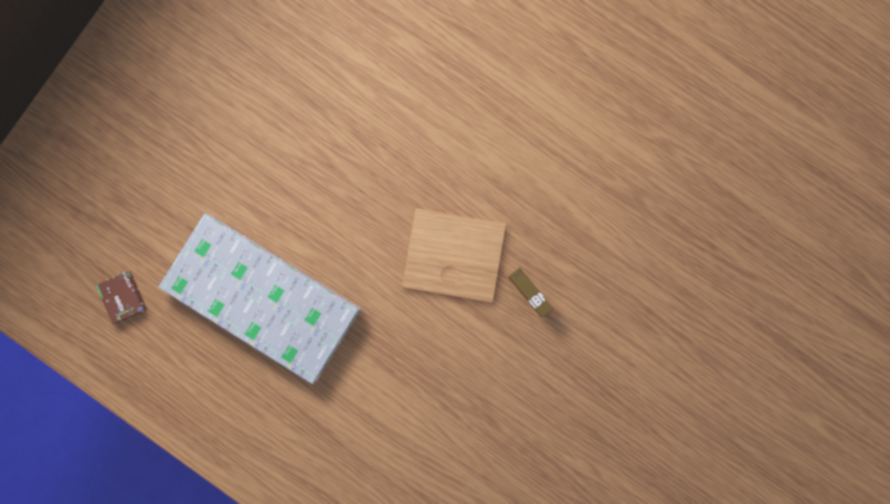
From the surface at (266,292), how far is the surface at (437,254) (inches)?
8.2
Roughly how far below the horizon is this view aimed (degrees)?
88
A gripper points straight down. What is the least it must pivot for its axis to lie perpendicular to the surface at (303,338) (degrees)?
0
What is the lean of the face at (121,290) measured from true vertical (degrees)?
90
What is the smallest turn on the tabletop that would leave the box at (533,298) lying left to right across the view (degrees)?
51
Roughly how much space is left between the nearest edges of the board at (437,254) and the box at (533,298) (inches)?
0.5
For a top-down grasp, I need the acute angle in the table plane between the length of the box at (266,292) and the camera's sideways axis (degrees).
32
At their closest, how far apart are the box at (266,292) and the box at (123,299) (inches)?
1.3
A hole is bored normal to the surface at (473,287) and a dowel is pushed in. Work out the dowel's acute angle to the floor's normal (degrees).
0
